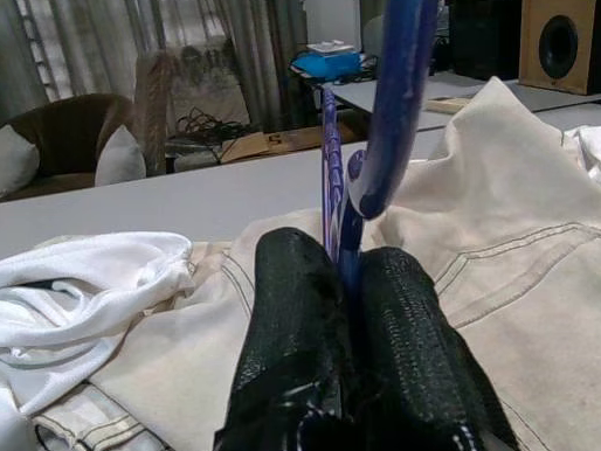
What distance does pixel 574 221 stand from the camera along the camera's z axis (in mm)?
280

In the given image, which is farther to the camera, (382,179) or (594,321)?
(594,321)

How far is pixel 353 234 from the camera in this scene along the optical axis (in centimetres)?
8.6

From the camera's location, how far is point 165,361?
227 mm

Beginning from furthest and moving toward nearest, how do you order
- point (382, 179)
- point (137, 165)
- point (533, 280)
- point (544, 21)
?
1. point (137, 165)
2. point (544, 21)
3. point (533, 280)
4. point (382, 179)

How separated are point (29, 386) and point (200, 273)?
106mm

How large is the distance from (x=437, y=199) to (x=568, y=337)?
0.112 meters

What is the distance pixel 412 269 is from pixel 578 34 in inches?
35.60

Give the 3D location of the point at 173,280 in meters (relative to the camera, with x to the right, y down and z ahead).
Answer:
(-0.069, 0.030, 0.258)

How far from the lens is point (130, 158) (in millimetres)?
1303

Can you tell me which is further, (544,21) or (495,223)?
(544,21)

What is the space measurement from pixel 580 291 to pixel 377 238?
0.109m

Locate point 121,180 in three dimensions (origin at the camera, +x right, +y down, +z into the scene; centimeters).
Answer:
(-49.4, -12.3, 131.6)

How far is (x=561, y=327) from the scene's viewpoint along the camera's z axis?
21.7cm

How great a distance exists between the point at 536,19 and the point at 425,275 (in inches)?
39.31

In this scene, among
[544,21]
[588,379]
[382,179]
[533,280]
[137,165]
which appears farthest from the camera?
[137,165]

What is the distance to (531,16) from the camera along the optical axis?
2.972ft

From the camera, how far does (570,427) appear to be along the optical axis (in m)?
0.169

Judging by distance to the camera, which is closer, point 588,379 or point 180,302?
point 588,379

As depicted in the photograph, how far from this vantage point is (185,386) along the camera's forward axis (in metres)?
0.212

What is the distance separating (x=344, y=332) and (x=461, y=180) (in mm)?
251

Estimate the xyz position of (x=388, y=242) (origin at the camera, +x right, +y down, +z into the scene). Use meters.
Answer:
(0.051, 0.010, 0.278)

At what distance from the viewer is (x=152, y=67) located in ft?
4.219
